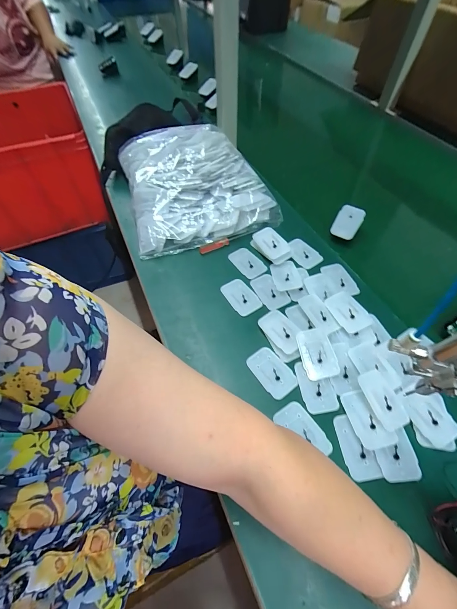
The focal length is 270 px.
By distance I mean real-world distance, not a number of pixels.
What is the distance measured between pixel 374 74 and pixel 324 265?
34.34 inches

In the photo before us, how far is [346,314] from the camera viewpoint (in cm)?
41.6

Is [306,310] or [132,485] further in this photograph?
[306,310]

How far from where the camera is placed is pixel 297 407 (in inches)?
13.97

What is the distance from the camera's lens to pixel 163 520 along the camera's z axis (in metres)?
0.319

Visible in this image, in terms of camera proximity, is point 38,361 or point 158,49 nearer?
point 38,361

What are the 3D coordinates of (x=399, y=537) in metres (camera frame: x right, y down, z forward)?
(0.138, 0.188, 0.220)

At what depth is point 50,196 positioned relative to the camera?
100.9 centimetres

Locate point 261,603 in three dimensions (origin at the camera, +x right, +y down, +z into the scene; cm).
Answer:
(3.1, 28.1, 25.8)

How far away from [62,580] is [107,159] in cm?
70.3

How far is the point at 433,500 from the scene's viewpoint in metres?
0.303

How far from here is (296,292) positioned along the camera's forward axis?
0.457m

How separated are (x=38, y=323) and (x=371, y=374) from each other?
370mm

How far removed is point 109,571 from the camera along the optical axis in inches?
8.12

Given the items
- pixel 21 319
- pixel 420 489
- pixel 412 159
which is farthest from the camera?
pixel 412 159

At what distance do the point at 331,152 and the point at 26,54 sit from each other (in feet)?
4.834

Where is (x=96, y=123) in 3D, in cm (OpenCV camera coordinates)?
(-39.4, -54.1, 81.7)

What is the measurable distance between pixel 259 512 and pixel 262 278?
0.338 m

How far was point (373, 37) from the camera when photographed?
835mm

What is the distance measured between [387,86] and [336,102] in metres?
0.381

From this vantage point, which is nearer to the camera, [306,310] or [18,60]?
[306,310]

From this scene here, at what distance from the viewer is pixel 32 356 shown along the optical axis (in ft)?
0.468

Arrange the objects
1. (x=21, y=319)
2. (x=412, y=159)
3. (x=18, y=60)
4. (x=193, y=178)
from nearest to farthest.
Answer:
1. (x=21, y=319)
2. (x=193, y=178)
3. (x=412, y=159)
4. (x=18, y=60)
